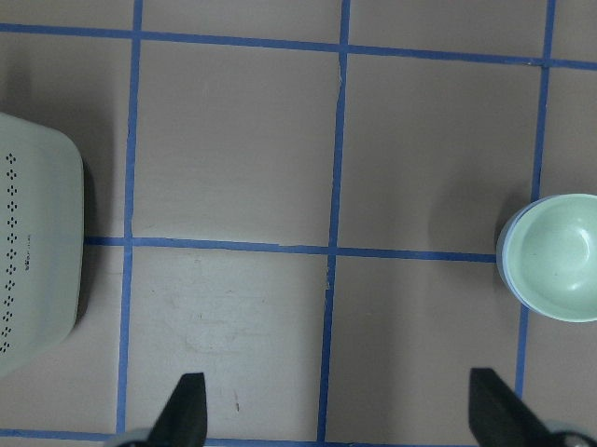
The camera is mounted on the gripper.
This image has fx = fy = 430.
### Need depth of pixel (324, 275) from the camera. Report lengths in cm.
The range from the camera to pixel (324, 275) is 51.3cm.

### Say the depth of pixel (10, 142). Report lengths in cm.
Pixel (10, 142) lies at roughly 37.2cm from the camera.

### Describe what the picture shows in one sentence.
A gripper's dark fingers are at the bottom edge over a grey-brown surface with a blue grid, with a pale container with small holes on the left and a pale green bowl on the right.

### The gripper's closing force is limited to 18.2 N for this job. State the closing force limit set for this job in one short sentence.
The closing force limit is 18.2 N.

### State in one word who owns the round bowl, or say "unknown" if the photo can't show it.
Unknown

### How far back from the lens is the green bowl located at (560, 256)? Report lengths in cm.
From the viewpoint of this photo, the green bowl located at (560, 256) is 51.3cm away.

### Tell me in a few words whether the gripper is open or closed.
The gripper is open.

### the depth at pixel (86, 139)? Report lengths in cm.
Pixel (86, 139) sits 49.7cm from the camera.

